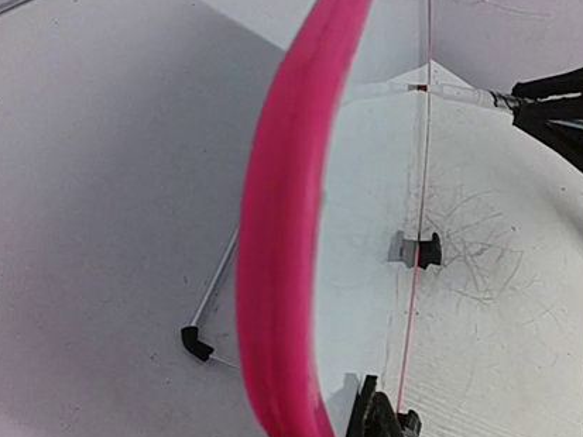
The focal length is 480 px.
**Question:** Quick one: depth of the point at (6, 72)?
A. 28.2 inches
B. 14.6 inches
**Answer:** B. 14.6 inches

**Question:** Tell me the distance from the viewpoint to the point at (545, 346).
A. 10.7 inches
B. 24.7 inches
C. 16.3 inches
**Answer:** C. 16.3 inches

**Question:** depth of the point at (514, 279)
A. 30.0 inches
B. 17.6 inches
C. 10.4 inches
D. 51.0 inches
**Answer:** B. 17.6 inches

